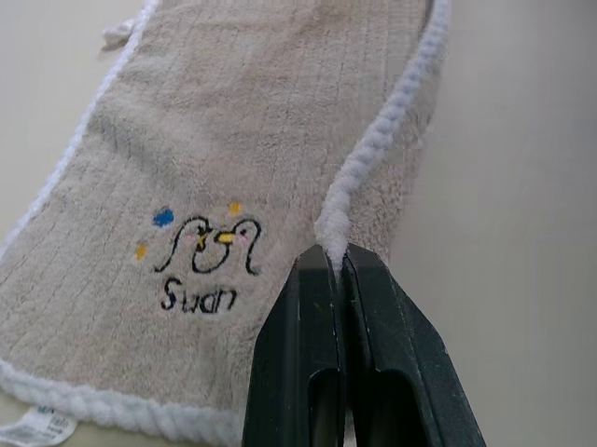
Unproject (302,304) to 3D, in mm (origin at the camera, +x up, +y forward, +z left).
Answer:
(-14, 67, -1)

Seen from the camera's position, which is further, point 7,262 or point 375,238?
point 7,262

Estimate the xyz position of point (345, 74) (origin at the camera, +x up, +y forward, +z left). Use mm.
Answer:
(66, 159, -20)

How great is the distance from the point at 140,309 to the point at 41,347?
0.130 feet

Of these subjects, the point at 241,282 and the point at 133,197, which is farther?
the point at 133,197

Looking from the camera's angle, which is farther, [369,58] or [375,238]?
[369,58]

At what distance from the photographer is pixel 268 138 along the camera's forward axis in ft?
0.499

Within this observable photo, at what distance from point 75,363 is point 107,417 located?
0.080 feet

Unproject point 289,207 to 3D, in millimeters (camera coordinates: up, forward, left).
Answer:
(6, 130, 3)

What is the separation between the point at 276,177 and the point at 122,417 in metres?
0.094

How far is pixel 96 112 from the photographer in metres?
0.209

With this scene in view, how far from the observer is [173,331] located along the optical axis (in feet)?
0.391

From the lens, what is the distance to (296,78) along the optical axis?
0.167 m

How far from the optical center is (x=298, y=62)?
173 millimetres

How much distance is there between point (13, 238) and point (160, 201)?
7.5 centimetres

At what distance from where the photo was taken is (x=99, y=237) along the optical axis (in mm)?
154

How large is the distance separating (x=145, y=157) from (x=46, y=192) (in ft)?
0.189

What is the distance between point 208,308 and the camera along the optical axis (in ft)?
0.389

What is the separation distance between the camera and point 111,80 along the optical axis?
227 mm

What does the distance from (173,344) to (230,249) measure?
3.6 cm

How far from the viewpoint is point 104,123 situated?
19.8 centimetres
